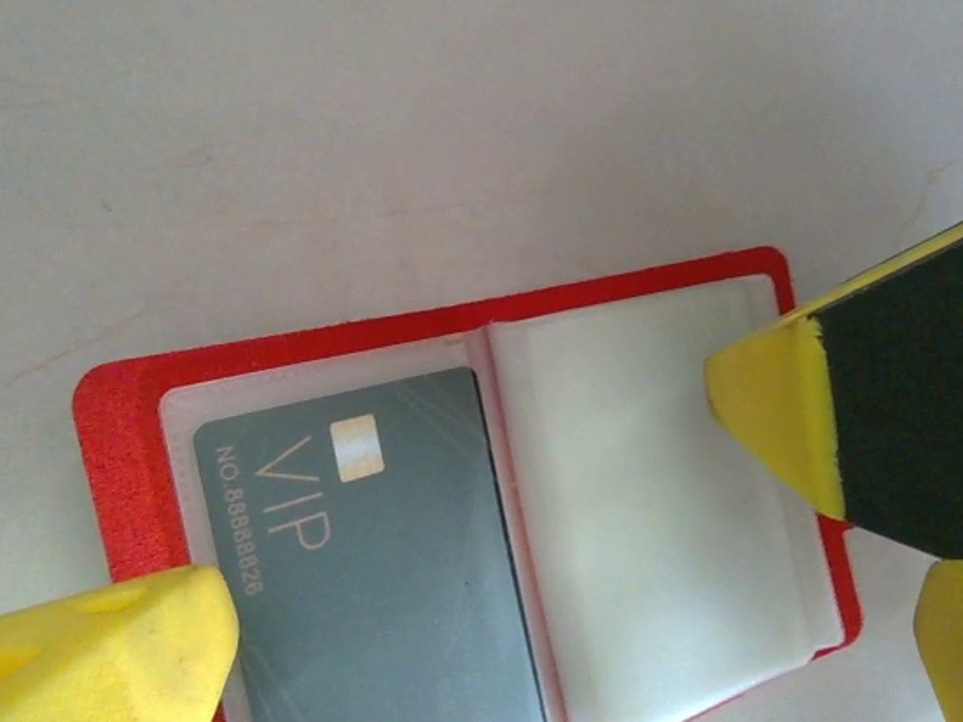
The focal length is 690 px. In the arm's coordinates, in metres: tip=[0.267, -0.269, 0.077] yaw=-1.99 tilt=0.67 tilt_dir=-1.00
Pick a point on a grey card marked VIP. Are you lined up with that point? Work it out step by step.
Grey card marked VIP: at (376, 574)
Where the gripper would land if lowered vertically: (472, 539)
Offset right in the image ≈ -0.019 m
Offset up in the image ≈ -0.005 m
Image right, in the arm's axes = (cos(yaw), sin(yaw)) = (cos(-1.99), sin(-1.99)) = (-0.407, -0.913)
Image up, in the arm's axes = (-sin(yaw), cos(yaw)) = (0.913, -0.407)
Move = offset right × image right + offset up × image up = -0.019 × (-0.407, -0.913) + (-0.005) × (0.913, -0.407) = (0.003, 0.019) m
New position = tip + move = (0.267, -0.269) + (0.003, 0.019) = (0.270, -0.250) m
Length of the move = √(0.003² + 0.019²) = 0.019 m
Lined up (within 0.02 m)? 0.019 < 0.02, so yes
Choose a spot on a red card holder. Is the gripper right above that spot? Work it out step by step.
Red card holder: at (123, 432)
Where the gripper would land if lowered vertically: (472, 539)
Offset right in the image ≈ -0.062 m
Offset up in the image ≈ 0.023 m
Image right, in the arm's axes = (cos(yaw), sin(yaw)) = (cos(-1.99), sin(-1.99)) = (-0.407, -0.913)
Image up, in the arm's axes = (-sin(yaw), cos(yaw)) = (0.913, -0.407)
Move = offset right × image right + offset up × image up = -0.062 × (-0.407, -0.913) + 0.023 × (0.913, -0.407) = (0.046, 0.047) m
New position = tip + move = (0.267, -0.269) + (0.046, 0.047) = (0.313, -0.222) m
Length of the move = √(0.046² + 0.047²) = 0.066 m
Lined up (within 0.02 m)? 0.066 ≥ 0.02, so no
